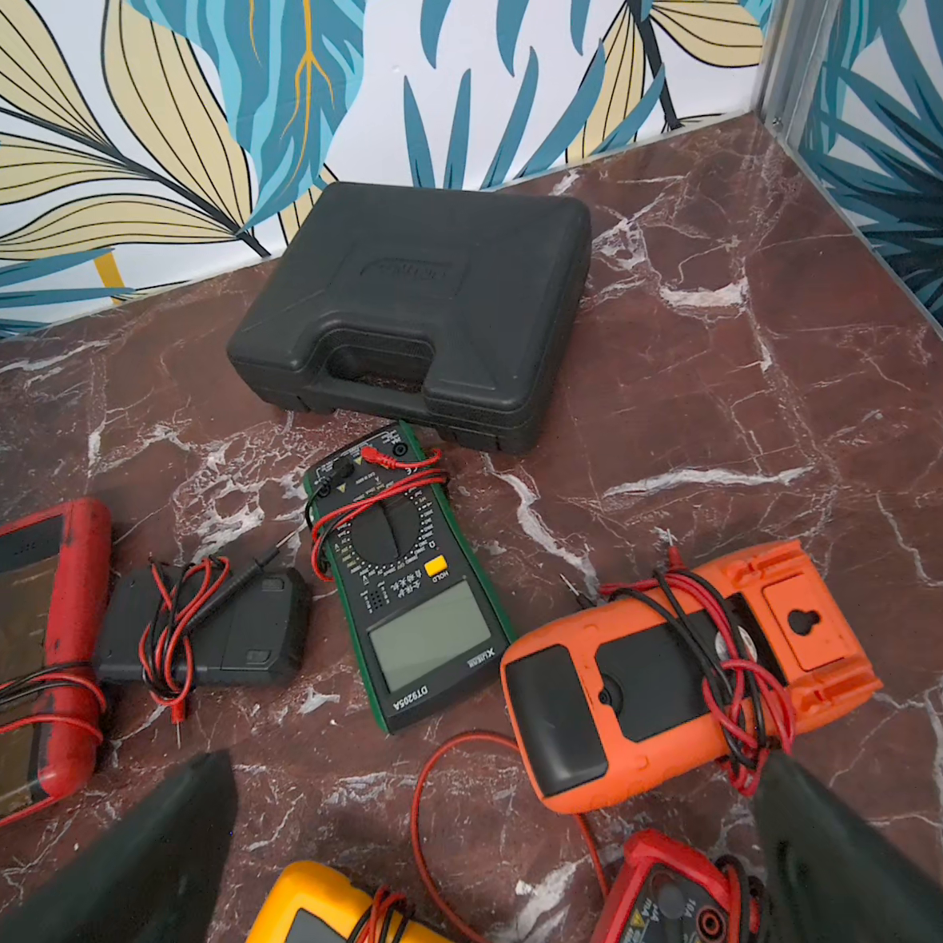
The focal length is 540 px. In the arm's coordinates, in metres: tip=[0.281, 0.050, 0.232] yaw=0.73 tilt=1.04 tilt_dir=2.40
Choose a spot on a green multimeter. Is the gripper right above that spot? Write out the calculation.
Green multimeter: pixel (411, 581)
Spot straight below the gripper: (555, 817)
Offset right in the image ≈ -0.078 m
Offset up in the image ≈ 0.111 m
Image right, in the arm's axes = (cos(yaw), sin(yaw)) = (cos(0.73), sin(0.73)) = (0.745, 0.667)
Image up, in the arm's axes = (-sin(yaw), cos(yaw)) = (-0.667, 0.745)
Move = offset right × image right + offset up × image up = -0.078 × (0.745, 0.667) + 0.111 × (-0.667, 0.745) = (-0.132, 0.031) m
Goal = tip + move = (0.281, 0.050) + (-0.132, 0.031) = (0.149, 0.081) m
Length of the move = √((-0.132)² + 0.031²) = 0.136 m
Lined up (within 0.02 m)? 0.136 ≥ 0.02, so no
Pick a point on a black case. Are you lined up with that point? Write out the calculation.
Black case: pixel (419, 308)
Spot straight below the gripper: (555, 817)
Offset right in the image ≈ -0.073 m
Offset up in the image ≈ 0.280 m
Image right, in the arm's axes = (cos(yaw), sin(yaw)) = (cos(0.73), sin(0.73)) = (0.745, 0.667)
Image up, in the arm's axes = (-sin(yaw), cos(yaw)) = (-0.667, 0.745)
Move = offset right × image right + offset up × image up = -0.073 × (0.745, 0.667) + 0.280 × (-0.667, 0.745) = (-0.241, 0.160) m
Goal = tip + move = (0.281, 0.050) + (-0.241, 0.160) = (0.040, 0.210) m
Length of the move = √((-0.241)² + 0.160²) = 0.289 m
Lined up (within 0.02 m)? 0.289 ≥ 0.02, so no
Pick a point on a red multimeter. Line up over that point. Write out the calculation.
Red multimeter: pixel (13, 664)
Spot straight below the gripper: (555, 817)
Offset right in the image ≈ -0.321 m
Offset up in the image ≈ 0.073 m
Image right, in the arm's axes = (cos(yaw), sin(yaw)) = (cos(0.73), sin(0.73)) = (0.745, 0.667)
Image up, in the arm's axes = (-sin(yaw), cos(yaw)) = (-0.667, 0.745)
Move = offset right × image right + offset up × image up = -0.321 × (0.745, 0.667) + 0.073 × (-0.667, 0.745) = (-0.288, -0.160) m
Goal = tip + move = (0.281, 0.050) + (-0.288, -0.160) = (-0.007, -0.110) m
Length of the move = √((-0.288)² + (-0.160)²) = 0.329 m
Lined up before moving (within 0.02 m)? 0.329 ≥ 0.02, so no
